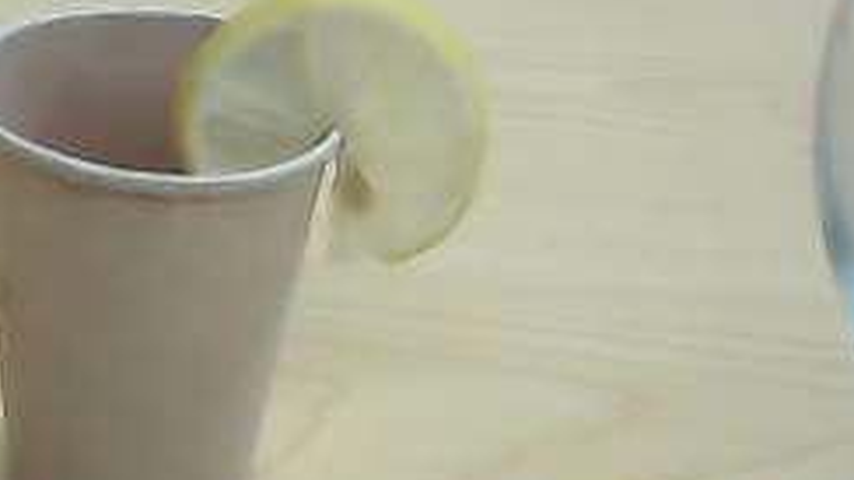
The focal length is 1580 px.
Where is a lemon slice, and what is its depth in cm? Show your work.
Position in the image: (355, 57)
Edge pixels: (210, 35), (477, 175)
Apparent size = √((477 − 210)² + (175 − 35)²) = 301 px
Real size ≈ 5.6 cm
Distance = focal length × real size / apparent size = 1580 × 5.6 / 301 = 29.4 cm
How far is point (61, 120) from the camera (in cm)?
33.5
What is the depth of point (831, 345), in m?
0.41
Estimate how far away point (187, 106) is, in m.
0.30
